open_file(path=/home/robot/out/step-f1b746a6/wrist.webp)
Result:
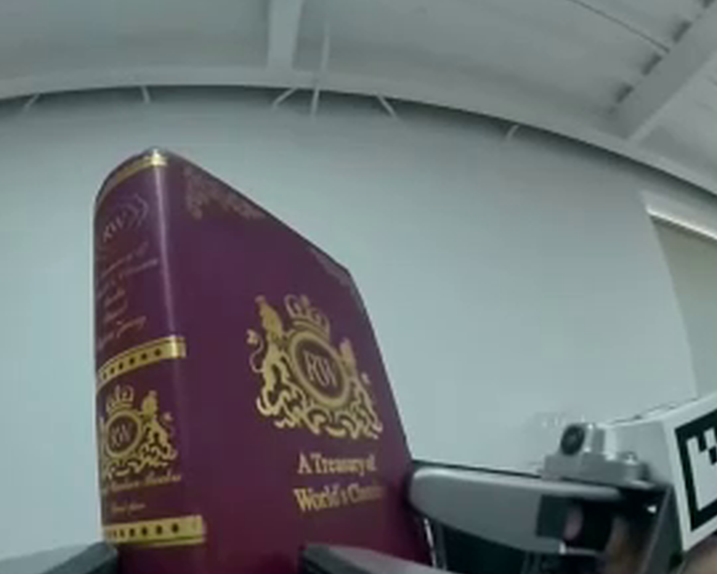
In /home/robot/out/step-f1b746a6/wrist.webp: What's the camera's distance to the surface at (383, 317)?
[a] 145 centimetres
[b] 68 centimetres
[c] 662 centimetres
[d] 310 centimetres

a

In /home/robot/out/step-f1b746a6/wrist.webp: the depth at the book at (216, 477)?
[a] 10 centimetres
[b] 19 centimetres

a

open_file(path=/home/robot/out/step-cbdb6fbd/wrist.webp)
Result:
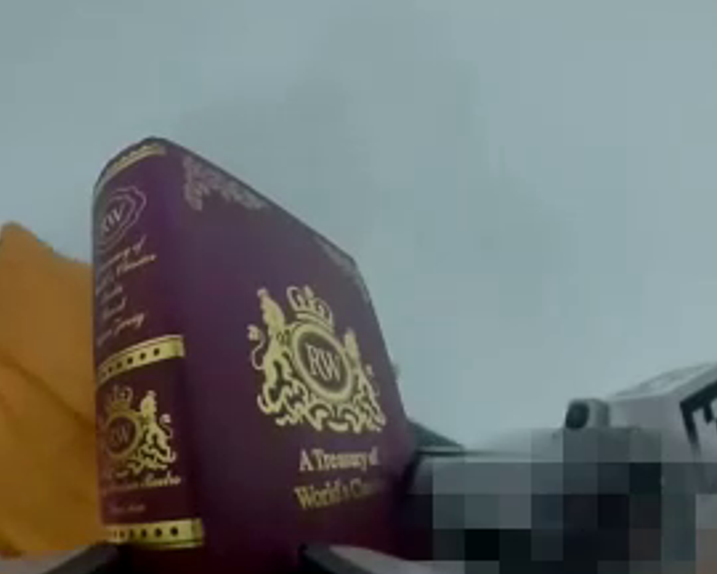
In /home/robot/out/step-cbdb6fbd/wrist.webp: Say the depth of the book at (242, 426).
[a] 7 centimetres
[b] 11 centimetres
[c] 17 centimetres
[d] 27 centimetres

b

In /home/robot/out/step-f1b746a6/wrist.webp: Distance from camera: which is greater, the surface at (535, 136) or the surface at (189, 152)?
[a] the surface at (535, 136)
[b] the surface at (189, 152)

a

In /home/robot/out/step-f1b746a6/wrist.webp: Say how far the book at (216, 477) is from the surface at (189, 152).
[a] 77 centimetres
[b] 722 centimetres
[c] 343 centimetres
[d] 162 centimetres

d

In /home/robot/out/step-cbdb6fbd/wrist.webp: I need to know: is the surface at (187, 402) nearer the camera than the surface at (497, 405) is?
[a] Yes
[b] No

a

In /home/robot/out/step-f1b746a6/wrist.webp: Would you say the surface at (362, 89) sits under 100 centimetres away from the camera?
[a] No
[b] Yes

a

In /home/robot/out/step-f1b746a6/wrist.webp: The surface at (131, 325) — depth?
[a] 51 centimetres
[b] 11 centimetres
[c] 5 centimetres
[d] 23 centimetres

b

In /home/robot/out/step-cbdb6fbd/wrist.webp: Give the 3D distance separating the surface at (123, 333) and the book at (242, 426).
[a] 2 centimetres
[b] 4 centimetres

b

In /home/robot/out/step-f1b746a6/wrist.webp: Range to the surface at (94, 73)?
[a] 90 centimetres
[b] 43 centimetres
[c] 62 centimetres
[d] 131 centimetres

d

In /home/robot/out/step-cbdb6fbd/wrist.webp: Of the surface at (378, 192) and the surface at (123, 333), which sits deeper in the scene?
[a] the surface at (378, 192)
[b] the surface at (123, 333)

a

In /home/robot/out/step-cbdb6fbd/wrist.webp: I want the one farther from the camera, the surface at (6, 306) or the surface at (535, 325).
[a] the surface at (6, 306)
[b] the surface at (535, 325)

b

